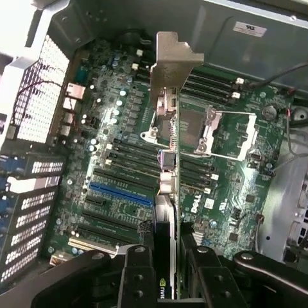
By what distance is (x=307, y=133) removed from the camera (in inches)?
14.55

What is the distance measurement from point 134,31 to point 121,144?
5.82 inches

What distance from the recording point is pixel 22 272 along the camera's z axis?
1.007 ft

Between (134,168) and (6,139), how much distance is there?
171 millimetres

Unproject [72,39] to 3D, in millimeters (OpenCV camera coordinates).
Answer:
(-94, -133, 290)

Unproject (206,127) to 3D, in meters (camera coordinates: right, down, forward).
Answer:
(0.072, -0.037, 0.351)

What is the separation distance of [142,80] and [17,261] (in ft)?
0.91

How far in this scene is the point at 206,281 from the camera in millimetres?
82

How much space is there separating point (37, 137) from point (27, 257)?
0.15 m

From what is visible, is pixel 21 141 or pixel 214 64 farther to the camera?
pixel 214 64

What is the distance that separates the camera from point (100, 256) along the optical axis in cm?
10.1

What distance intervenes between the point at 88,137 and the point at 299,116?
309mm

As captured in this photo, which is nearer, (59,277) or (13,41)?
(59,277)

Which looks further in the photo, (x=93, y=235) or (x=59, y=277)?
(x=93, y=235)

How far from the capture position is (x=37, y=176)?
0.28 m

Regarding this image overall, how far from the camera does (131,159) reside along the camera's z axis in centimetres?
35.4

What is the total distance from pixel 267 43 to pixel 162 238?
23.9 cm

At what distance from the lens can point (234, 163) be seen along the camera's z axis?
35.3 centimetres

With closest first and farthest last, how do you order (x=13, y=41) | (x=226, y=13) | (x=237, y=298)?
(x=237, y=298) < (x=226, y=13) < (x=13, y=41)

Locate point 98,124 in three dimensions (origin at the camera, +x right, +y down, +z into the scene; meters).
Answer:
(-0.079, -0.042, 0.359)

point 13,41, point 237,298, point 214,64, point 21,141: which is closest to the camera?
point 237,298

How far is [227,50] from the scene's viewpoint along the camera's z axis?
1.004 feet

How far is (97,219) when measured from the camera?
348 mm
